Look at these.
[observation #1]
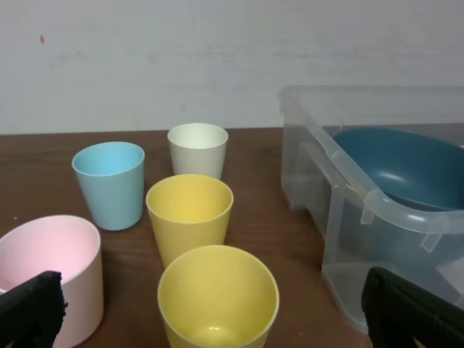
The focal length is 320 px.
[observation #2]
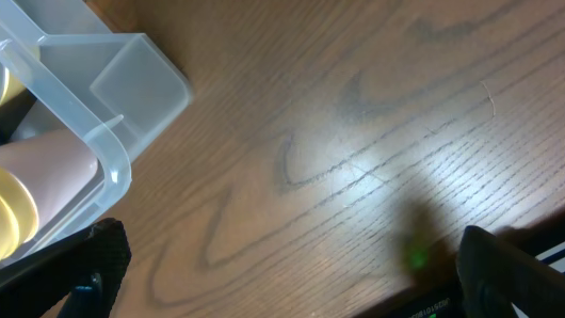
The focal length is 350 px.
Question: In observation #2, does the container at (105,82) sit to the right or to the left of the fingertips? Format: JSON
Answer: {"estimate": "left"}

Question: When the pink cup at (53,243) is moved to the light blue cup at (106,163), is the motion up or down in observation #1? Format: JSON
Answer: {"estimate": "up"}

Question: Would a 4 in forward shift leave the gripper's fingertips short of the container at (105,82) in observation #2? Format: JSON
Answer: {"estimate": true}

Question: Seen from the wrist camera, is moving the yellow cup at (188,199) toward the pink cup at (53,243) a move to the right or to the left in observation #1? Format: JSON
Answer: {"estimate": "left"}

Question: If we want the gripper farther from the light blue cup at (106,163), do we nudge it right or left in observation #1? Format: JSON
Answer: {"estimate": "right"}

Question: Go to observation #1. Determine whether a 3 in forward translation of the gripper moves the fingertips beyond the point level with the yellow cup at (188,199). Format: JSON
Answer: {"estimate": false}

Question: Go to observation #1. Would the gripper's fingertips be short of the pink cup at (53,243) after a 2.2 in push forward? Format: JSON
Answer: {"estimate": true}

